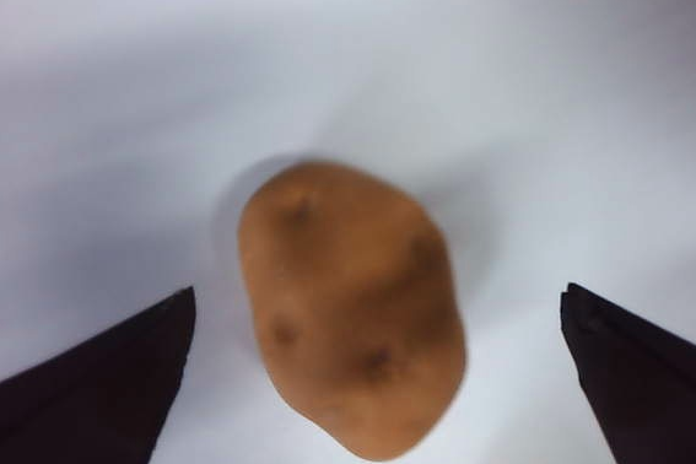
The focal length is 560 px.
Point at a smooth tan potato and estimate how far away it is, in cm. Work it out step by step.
Pixel: (348, 308)
Endpoints: (323, 161), (387, 460)
Size in the image = √((387 - 323)² + (460 - 161)²) = 306 px
True size ≈ 9.3 cm
Depth = focal length × true size / size in the image = 560 × 9.3 / 306 = 17.0 cm
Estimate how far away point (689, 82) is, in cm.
25.6
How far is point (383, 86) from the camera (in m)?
0.234
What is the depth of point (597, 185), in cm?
24.0
